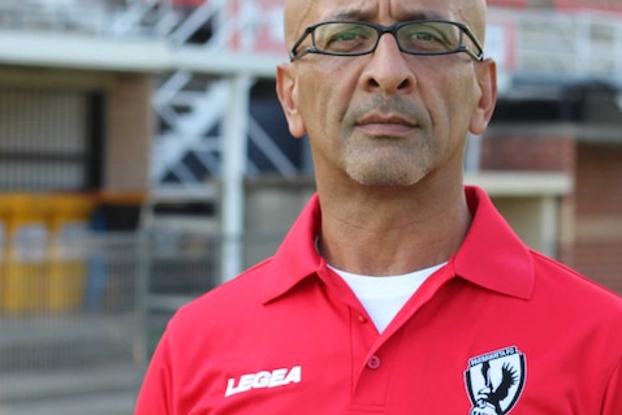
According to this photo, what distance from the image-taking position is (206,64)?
16268mm

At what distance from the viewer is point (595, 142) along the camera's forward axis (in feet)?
59.1

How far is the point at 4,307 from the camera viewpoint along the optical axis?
1245 centimetres

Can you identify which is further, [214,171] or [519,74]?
[214,171]

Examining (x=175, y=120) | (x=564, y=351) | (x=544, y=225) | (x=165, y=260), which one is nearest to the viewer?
(x=564, y=351)

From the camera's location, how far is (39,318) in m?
12.6

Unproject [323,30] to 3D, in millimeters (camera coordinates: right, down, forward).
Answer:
(20, -288, 2431)

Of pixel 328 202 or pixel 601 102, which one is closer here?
pixel 328 202

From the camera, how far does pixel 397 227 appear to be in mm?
2478

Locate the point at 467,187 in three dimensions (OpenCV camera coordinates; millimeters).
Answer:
(291, -36, 2754)

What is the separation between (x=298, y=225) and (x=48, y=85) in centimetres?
1635

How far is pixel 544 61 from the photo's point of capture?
848 inches

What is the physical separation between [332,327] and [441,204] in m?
0.28

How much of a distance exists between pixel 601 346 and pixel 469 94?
1.55 feet

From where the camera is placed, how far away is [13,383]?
41.2ft

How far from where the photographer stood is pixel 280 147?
74.1 feet

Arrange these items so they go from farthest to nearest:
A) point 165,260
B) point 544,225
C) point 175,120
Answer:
point 175,120, point 544,225, point 165,260

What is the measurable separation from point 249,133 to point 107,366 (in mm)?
9623

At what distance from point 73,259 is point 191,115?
8620 mm

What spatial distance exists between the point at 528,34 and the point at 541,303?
798 inches

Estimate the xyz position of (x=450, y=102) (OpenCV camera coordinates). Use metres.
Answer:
(0.23, -0.17, 2.42)

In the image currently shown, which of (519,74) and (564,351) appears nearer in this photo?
(564,351)

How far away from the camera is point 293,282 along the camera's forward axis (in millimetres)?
2494
